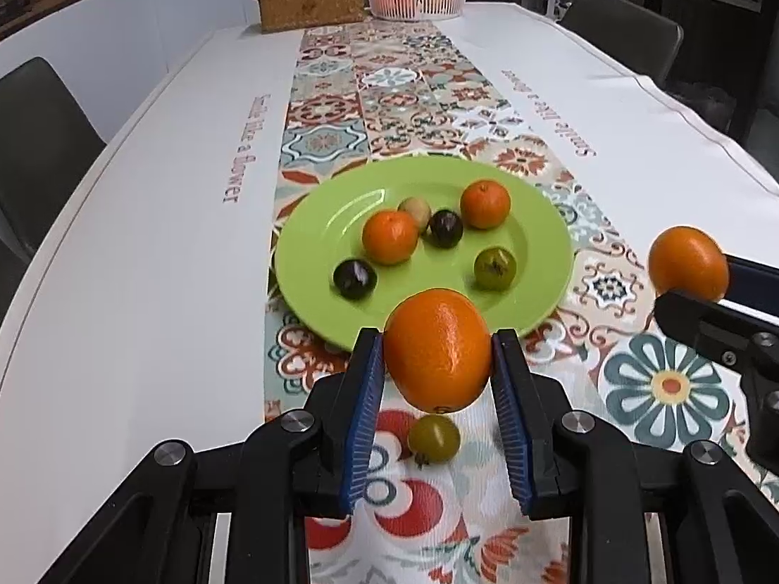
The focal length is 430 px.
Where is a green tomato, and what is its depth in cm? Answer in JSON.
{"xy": [495, 269], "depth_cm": 28.8}
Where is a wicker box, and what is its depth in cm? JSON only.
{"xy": [310, 5], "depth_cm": 89.5}
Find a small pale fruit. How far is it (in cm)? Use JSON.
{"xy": [415, 212], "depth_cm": 33.2}
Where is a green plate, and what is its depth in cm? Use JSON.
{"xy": [315, 246], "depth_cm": 32.1}
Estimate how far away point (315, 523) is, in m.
0.180
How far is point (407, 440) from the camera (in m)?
0.207
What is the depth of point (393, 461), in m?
0.211
